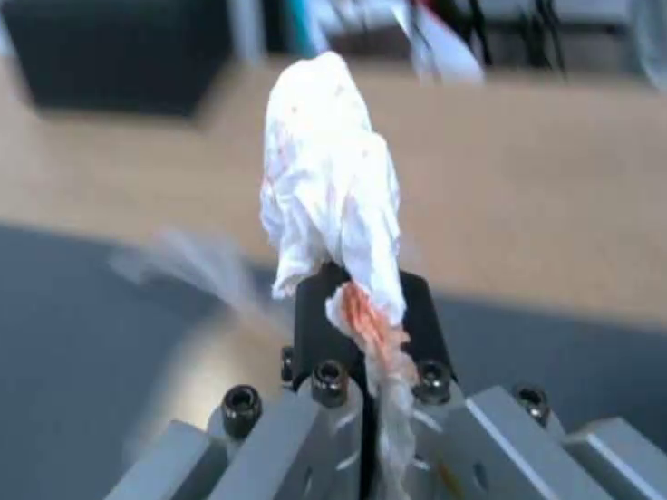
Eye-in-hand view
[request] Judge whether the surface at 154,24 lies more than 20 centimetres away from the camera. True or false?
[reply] true
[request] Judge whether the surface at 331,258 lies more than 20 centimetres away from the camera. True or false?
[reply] false
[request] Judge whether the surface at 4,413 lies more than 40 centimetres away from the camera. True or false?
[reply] false
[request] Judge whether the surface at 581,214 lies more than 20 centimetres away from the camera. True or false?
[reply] true
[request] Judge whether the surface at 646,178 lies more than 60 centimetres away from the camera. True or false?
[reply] false
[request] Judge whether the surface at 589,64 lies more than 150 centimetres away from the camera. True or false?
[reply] true
